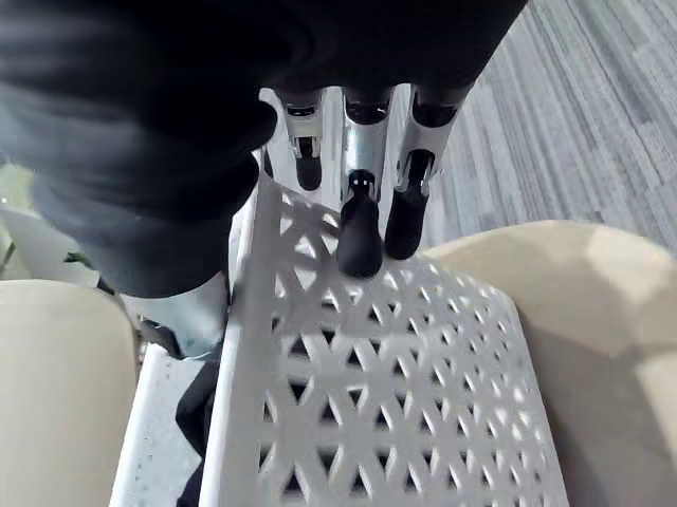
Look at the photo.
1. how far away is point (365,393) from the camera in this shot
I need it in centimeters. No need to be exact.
9
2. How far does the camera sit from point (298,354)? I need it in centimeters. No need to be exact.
9
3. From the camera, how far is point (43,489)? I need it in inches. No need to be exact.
12
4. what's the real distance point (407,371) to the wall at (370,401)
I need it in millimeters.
24
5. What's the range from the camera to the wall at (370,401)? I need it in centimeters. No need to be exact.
9
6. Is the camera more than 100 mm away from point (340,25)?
no
